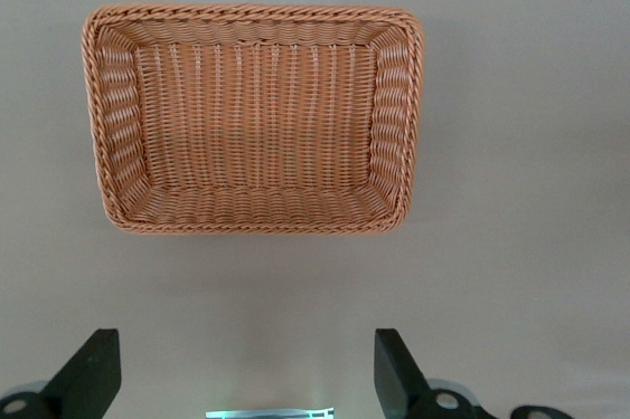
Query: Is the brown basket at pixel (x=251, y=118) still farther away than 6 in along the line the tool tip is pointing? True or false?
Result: True.
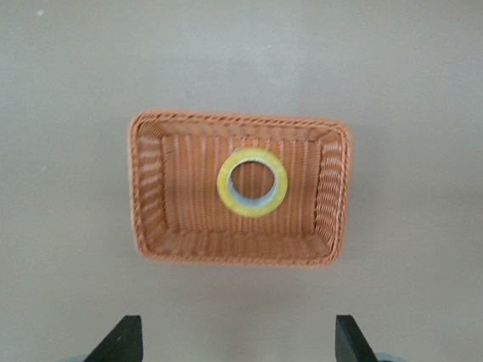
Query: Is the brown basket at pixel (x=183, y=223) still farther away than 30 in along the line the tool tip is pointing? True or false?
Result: False.
